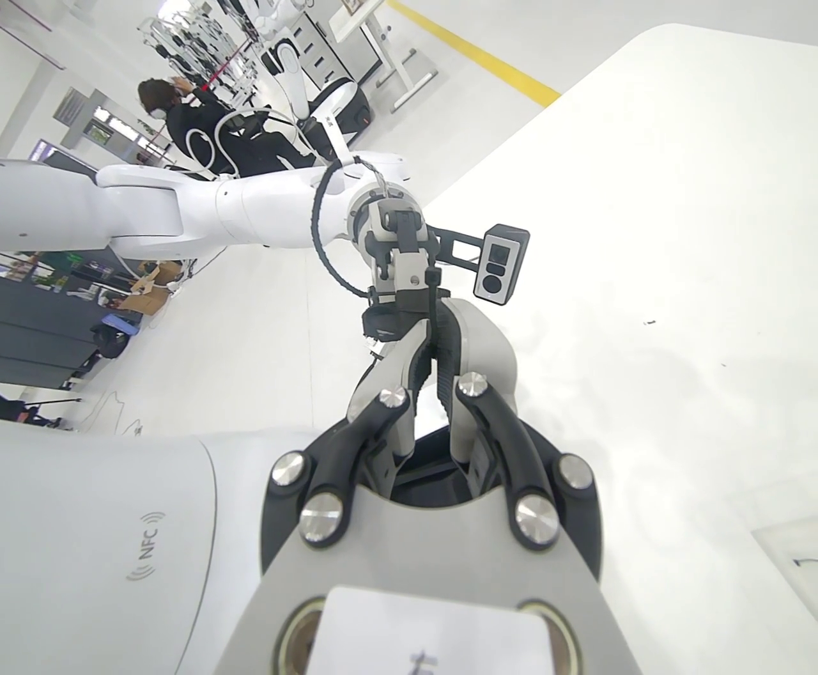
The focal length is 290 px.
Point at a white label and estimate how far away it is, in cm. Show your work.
Location: (367, 631)
Edge pixels: (318, 630), (547, 630)
Apparent span = 547 − 318 = 229 px
Physical span ≈ 3.7 cm
Distance = focal length × physical span ÷ apparent span = 290 × 3.7 ÷ 229 = 4.7 cm
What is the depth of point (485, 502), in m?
0.060
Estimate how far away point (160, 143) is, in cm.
418.7
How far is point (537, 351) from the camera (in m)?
0.410
